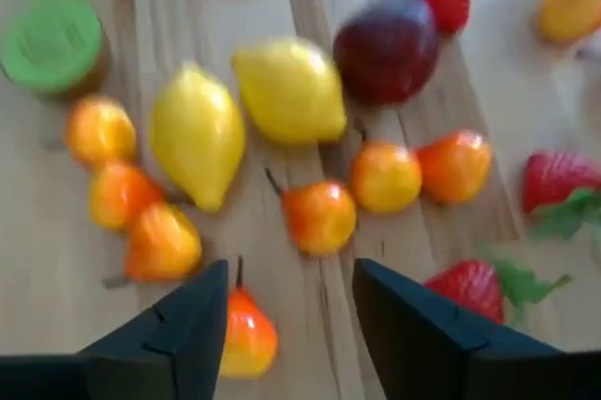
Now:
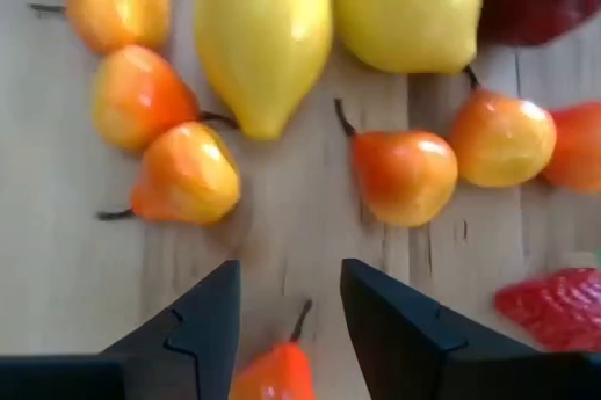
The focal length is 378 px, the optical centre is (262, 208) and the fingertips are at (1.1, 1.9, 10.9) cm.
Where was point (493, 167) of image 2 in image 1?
[382, 198]
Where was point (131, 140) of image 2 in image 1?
[118, 225]
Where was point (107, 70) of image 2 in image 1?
[97, 180]
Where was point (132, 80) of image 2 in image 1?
[114, 185]
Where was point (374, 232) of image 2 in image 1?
[311, 261]
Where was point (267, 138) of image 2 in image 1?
[212, 207]
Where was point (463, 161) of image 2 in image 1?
[360, 198]
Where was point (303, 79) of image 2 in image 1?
[229, 162]
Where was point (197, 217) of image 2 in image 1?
[172, 272]
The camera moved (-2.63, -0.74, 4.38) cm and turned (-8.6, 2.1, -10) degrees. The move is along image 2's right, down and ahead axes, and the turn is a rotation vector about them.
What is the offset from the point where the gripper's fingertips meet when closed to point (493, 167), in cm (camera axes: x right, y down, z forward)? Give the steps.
In image 1: (382, 198)
Lens distortion: small
With the camera's turn undone = (382, 198) rotated by (8.6, -2.1, 10) degrees = (373, 161)
Parallax in x = 373 − 493 = -120 px
Pixels from centre = 373 − 262 = 111 px
Depth = (focal length × move right − pixels from centre × move ahead) / parallax = (378 × (-2.63) − 111 × 4.38) / (-120) = (-994.14 − 486.18) / (-120) = -1480.32 / (-120) = 12.3 cm
Right of the camera = (x − centre x) × depth / focal length = (493 − 262) × 12.3 / 378 = 7.5 cm
Down from the camera = (y − centre y) × depth / focal length = (167 − 208) × 12.3 / 378 = -1.3 cm
Offset = (right, down, depth) − fingertips = (7.5, -1.3, 12.3) − (1.1, 1.9, 10.9) = (6.4, -3.2, 1.4) cm
Between the fingers? no
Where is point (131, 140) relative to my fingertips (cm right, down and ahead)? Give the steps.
In image 1: (118, 225)
Lens distortion: small
With the camera's turn undone = (118, 225) rotated by (8.6, -2.1, 10) degrees = (105, 141)
Parallax in x = 105 − 131 = -26 px
Pixels from centre = 105 − 262 = -157 px
Depth = (focal length × move right − pixels from centre × move ahead) / parallax = (378 × (-2.63) − (-157) × 4.38) / (-26) = (-994.14 − (-687.66)) / (-26) = -306.48 / (-26) = 11.8 cm
Right of the camera = (x − centre x) × depth / focal length = (131 − 262) × 11.8 / 378 = -4.1 cm
Down from the camera = (y − centre y) × depth / focal length = (140 − 208) × 11.8 / 378 = -2.1 cm
Offset = (right, down, depth) − fingertips = (-4.1, -2.1, 11.8) − (1.1, 1.9, 10.9) = (-5.2, -4.0, 0.9) cm
Between the fingers? no
